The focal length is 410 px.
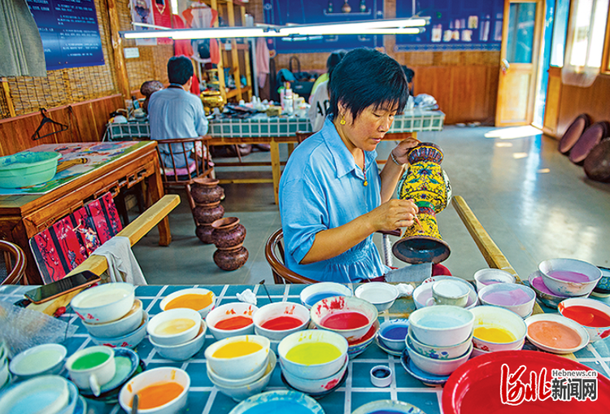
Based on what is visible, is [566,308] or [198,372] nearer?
[198,372]

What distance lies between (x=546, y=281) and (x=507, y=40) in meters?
8.50

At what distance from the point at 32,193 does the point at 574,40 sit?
7576mm

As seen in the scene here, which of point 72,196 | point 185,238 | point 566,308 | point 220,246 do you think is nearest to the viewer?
point 566,308

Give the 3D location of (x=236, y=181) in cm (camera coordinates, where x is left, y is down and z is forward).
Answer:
(78, -29, 470)

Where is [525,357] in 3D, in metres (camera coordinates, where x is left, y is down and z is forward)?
(-0.47, 0.32, 0.89)

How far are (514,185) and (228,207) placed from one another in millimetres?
3335

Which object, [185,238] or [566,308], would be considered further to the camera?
[185,238]

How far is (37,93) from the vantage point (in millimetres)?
3246

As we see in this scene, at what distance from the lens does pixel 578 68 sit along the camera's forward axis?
20.6 feet

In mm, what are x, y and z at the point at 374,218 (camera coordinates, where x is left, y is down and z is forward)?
(-226, 37, 1347)

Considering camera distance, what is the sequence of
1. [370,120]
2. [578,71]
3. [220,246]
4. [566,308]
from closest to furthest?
[566,308], [370,120], [220,246], [578,71]

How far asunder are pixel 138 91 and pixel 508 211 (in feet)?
14.0

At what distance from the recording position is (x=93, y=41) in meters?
3.90

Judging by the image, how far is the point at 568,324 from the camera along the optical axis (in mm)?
1007

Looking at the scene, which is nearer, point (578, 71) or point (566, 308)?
point (566, 308)

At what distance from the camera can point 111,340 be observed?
1005mm

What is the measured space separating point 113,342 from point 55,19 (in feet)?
11.2

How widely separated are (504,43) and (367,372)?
8596mm

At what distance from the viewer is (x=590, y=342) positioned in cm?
99

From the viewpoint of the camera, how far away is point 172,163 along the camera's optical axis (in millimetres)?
3758

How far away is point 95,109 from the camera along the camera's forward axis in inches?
158

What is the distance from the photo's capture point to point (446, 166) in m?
5.76
